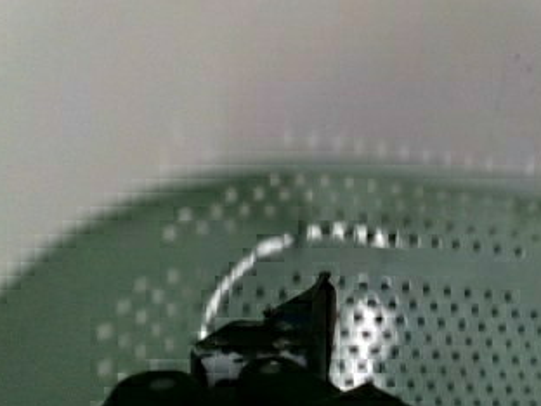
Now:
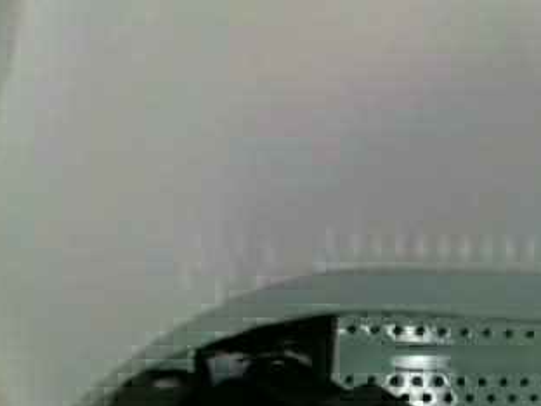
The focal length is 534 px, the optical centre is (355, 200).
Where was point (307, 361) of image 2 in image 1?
on the gripper
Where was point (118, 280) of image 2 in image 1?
out of view
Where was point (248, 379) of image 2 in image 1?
on the gripper
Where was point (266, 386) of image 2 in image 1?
on the gripper
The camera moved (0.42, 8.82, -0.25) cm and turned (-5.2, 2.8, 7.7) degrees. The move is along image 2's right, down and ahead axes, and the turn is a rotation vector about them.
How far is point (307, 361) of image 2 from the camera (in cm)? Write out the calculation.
Same point in image 1: it moves with the camera, so can't triangulate
Estimated depth ≈ 10.8 cm
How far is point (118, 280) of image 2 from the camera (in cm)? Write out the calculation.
Same point in image 1: out of view, so can't triangulate
Estimated depth ≈ 19.3 cm
